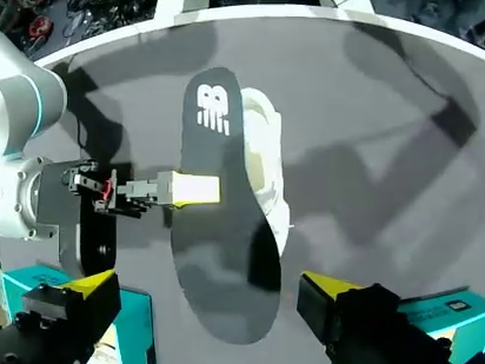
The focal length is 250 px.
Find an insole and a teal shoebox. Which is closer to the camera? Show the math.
Insole: pixel (224, 249), depth ≈ 20.1 cm
Teal shoebox: pixel (135, 339), depth ≈ 39.2 cm
Depths: 20.1 < 39.2
Closer: insole
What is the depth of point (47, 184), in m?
0.20
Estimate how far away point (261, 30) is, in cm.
46.0
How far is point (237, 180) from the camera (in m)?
0.21
